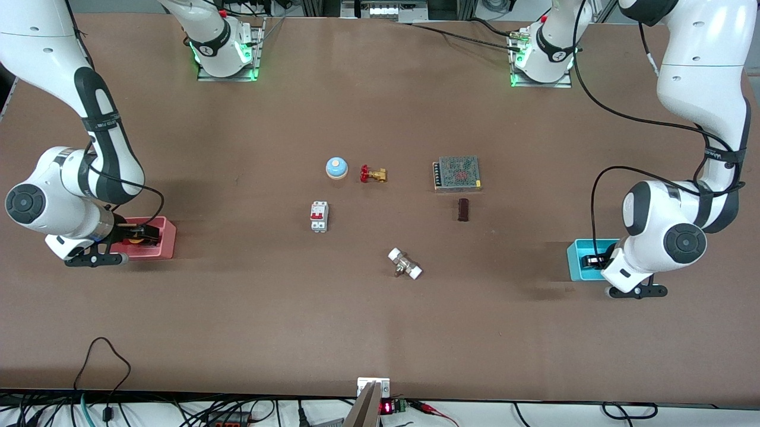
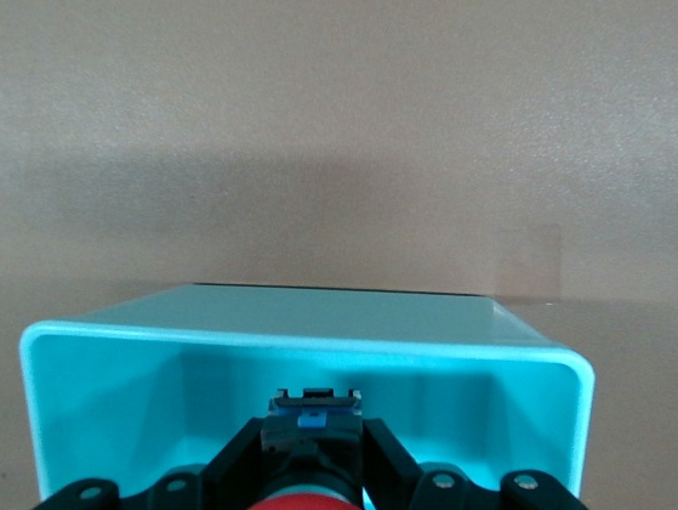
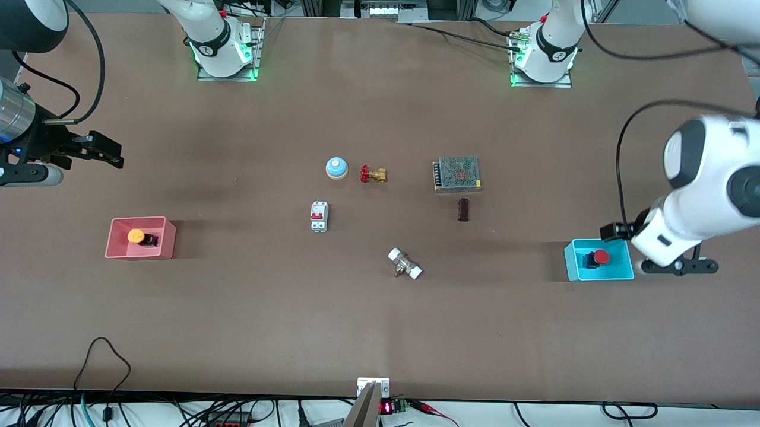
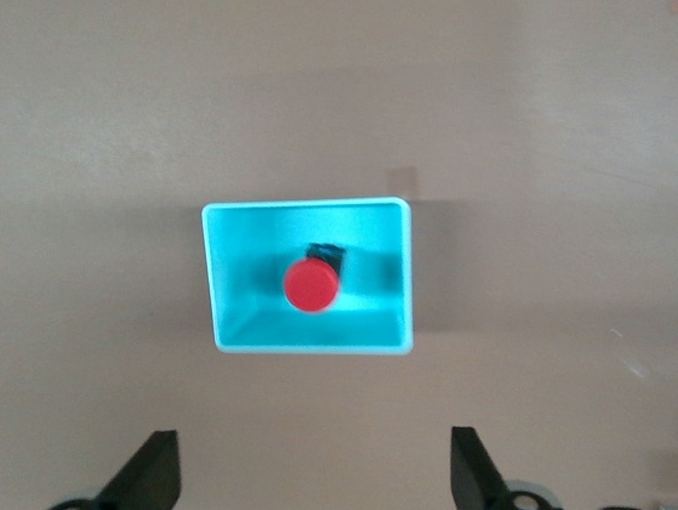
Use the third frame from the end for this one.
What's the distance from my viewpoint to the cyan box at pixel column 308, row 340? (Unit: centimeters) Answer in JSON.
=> {"result_cm": 12.2}
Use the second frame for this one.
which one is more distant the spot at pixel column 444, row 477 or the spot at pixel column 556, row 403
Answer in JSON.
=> {"result": "spot at pixel column 556, row 403"}
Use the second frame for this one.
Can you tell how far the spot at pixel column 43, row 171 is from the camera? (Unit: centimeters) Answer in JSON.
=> {"result_cm": 19.5}
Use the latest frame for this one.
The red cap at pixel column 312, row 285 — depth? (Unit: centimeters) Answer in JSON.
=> {"result_cm": 32.6}
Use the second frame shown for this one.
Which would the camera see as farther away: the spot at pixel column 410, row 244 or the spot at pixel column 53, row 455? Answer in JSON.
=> {"result": "spot at pixel column 410, row 244"}
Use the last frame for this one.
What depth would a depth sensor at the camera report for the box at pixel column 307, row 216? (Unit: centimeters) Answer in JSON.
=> {"result_cm": 39.6}
